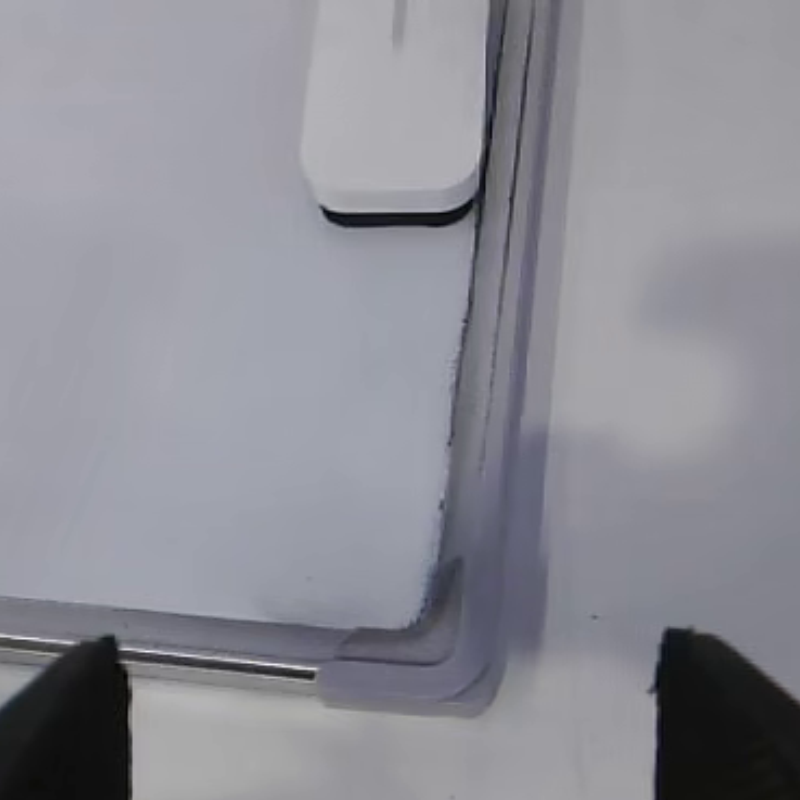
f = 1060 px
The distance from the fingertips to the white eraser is 0.305 m.
